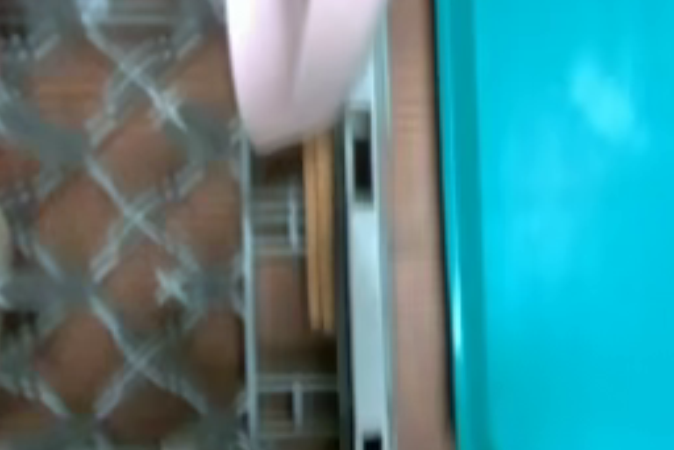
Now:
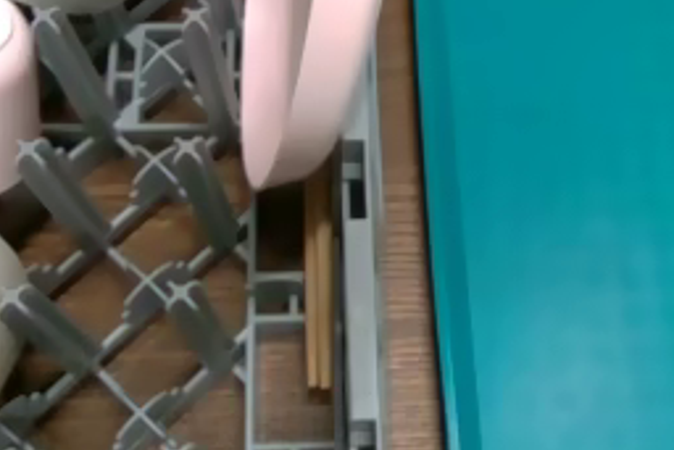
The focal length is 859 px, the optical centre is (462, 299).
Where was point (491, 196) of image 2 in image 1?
[510, 98]
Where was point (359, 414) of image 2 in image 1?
[366, 427]
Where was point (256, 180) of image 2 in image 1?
[247, 110]
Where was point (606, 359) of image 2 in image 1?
[623, 287]
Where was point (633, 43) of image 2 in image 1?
out of view
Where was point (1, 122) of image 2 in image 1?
out of view
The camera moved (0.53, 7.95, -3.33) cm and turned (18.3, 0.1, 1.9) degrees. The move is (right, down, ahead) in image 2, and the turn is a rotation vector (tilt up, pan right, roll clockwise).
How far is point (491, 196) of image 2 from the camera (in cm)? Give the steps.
Same point in image 1: (510, 98)
Lens distortion: small
With the camera's turn undone = (510, 98) rotated by (-18.3, -0.1, -1.9) degrees = (505, 375)
Parallax in y = 375 − 196 = 179 px
Pixels from centre = 375 − 299 = 76 px
Depth = (focal length × move down − pixels from centre × move ahead) / parallax = (859 × 7.95 − 76 × (-3.33)) / 179 = (6829.05 − (-253.08)) / 179 = 7082.13 / 179 = 39.6 cm
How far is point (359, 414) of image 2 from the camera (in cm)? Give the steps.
Same point in image 1: (366, 427)
Lens distortion: small
With the camera's turn undone = (366, 427) rotated by (-18.3, -0.1, -1.9) degrees = (364, 736)
Parallax in y = 736 − 414 = 322 px
Pixels from centre = 736 − 299 = 437 px
Depth = (focal length × move down − pixels from centre × move ahead) / parallax = (859 × 7.95 − 437 × (-3.33)) / 322 = (6829.05 − (-1455.21)) / 322 = 8284.26 / 322 = 25.7 cm
